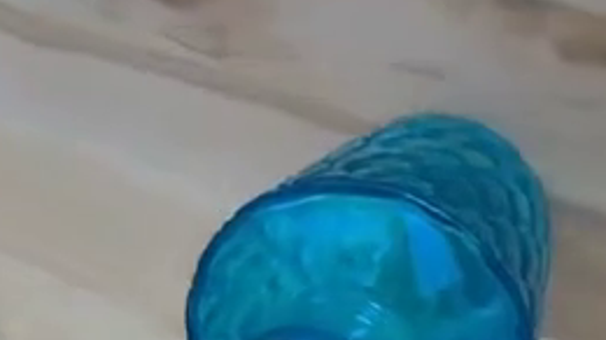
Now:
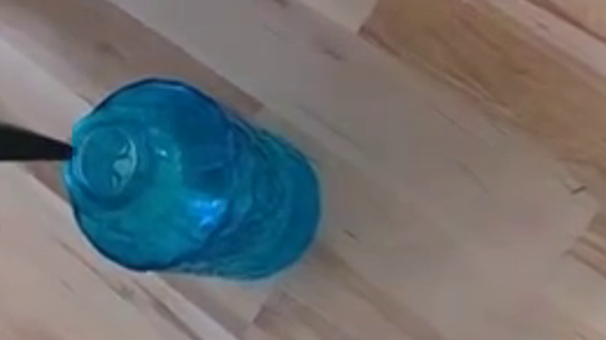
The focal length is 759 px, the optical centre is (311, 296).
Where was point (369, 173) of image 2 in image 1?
out of view
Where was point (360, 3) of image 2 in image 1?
out of view
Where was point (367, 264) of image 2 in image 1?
out of view
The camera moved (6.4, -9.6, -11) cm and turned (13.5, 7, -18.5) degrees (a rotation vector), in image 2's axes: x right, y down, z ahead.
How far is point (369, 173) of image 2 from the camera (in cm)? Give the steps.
Match in image 1: out of view, so can't triangulate
Estimated depth ~ 30.6 cm
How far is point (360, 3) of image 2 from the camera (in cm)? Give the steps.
Match in image 1: out of view, so can't triangulate
Estimated depth ~ 30.8 cm
